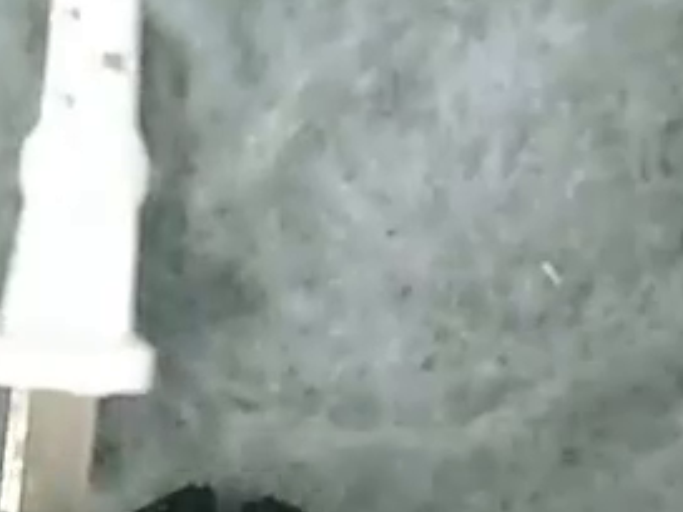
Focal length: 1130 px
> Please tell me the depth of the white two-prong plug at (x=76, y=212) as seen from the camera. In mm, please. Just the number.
121
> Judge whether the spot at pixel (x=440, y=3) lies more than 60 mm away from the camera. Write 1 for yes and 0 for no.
1
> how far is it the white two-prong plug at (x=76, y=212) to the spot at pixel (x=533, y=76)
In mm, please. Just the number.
56
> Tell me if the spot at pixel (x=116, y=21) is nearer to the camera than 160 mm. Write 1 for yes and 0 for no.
1
